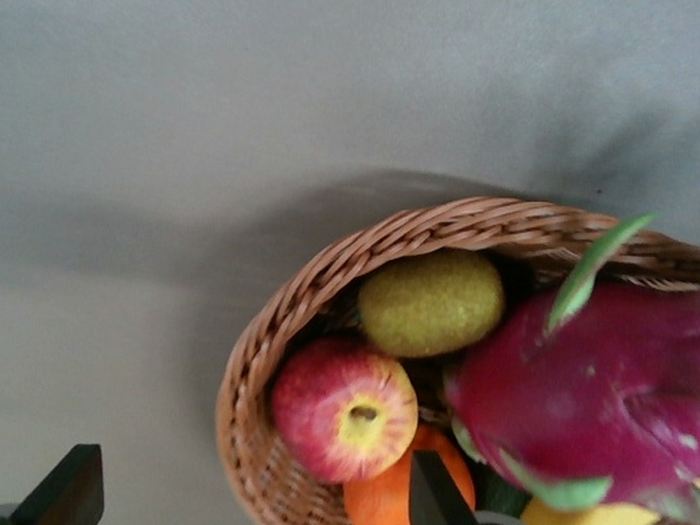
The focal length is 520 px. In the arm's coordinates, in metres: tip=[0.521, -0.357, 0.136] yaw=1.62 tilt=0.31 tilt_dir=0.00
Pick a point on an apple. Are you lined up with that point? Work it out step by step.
Apple: pixel (343, 397)
Spot straight below the gripper: (269, 350)
Offset right in the image: about 0.033 m
Offset up in the image: about -0.021 m
Image right, in the arm's axes = (cos(yaw), sin(yaw)) = (cos(1.62), sin(1.62)) = (-0.049, 0.999)
Image up, in the arm's axes = (-sin(yaw), cos(yaw)) = (-0.999, -0.049)
Move = offset right * image right + offset up * image up = 0.033 * (-0.049, 0.999) + (-0.021) * (-0.999, -0.049) = (0.019, 0.034) m
Target = tip + move = (0.521, -0.357) + (0.019, 0.034) = (0.540, -0.323) m
Length of the move = sqrt(0.019^2 + 0.034^2) = 0.039 m
Lined up (within 0.02 m)? 0.039 >= 0.02, so no
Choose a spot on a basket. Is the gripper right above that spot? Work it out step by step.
Basket: pixel (299, 510)
Spot straight below the gripper: (269, 350)
Offset right in the image: about 0.012 m
Offset up in the image: about -0.117 m
Image right, in the arm's axes = (cos(yaw), sin(yaw)) = (cos(1.62), sin(1.62)) = (-0.049, 0.999)
Image up, in the arm's axes = (-sin(yaw), cos(yaw)) = (-0.999, -0.049)
Move = offset right * image right + offset up * image up = 0.012 * (-0.049, 0.999) + (-0.117) * (-0.999, -0.049) = (0.116, 0.018) m
Target = tip + move = (0.521, -0.357) + (0.116, 0.018) = (0.637, -0.339) m
Length of the move = sqrt(0.116^2 + 0.018^2) = 0.117 m
Lined up (within 0.02 m)? 0.117 >= 0.02, so no
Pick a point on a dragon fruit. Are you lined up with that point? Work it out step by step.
Dragon fruit: pixel (586, 400)
Spot straight below the gripper: (269, 350)
Offset right in the image: about 0.122 m
Offset up in the image: about 0.001 m
Image right, in the arm's axes = (cos(yaw), sin(yaw)) = (cos(1.62), sin(1.62)) = (-0.049, 0.999)
Image up, in the arm's axes = (-sin(yaw), cos(yaw)) = (-0.999, -0.049)
Move = offset right * image right + offset up * image up = 0.122 * (-0.049, 0.999) + 0.001 * (-0.999, -0.049) = (-0.007, 0.122) m
Target = tip + move = (0.521, -0.357) + (-0.007, 0.122) = (0.514, -0.235) m
Length of the move = sqrt((-0.007)^2 + 0.122^2) = 0.122 m
Lined up (within 0.02 m)? 0.122 >= 0.02, so no
